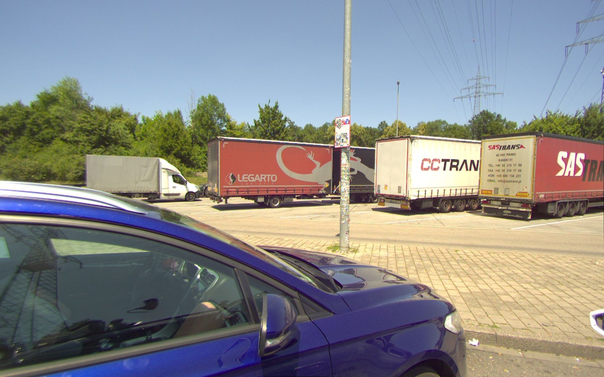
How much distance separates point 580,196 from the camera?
17160 mm

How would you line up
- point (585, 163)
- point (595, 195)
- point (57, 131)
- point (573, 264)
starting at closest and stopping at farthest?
point (573, 264) → point (585, 163) → point (595, 195) → point (57, 131)

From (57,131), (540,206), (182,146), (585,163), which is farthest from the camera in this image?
(57,131)

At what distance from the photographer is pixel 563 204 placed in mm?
16132

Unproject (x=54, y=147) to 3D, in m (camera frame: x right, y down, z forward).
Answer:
(-28.06, -4.72, 34.79)

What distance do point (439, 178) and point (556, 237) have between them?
7839 mm

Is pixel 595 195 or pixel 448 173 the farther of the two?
pixel 595 195

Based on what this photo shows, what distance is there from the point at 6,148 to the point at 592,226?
52265 mm

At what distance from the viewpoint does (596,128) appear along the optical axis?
3566 centimetres

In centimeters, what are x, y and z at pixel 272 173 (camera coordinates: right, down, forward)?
(-195, -100, 1895)

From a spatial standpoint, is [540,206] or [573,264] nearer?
[573,264]

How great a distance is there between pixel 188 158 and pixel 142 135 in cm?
944

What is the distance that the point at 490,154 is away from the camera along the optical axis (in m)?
15.8

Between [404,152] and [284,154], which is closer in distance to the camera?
[404,152]

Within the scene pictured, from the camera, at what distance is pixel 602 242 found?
8.89 metres

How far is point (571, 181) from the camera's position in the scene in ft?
53.7

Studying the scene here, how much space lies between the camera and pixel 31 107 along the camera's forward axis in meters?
42.0

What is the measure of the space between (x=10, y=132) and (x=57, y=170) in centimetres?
1634

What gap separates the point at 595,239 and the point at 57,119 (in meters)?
55.2

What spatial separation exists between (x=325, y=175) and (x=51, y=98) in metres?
44.7

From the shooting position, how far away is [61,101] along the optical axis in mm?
39150

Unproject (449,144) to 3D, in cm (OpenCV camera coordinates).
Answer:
(810, -250, 1732)

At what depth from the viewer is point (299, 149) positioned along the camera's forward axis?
1987 cm
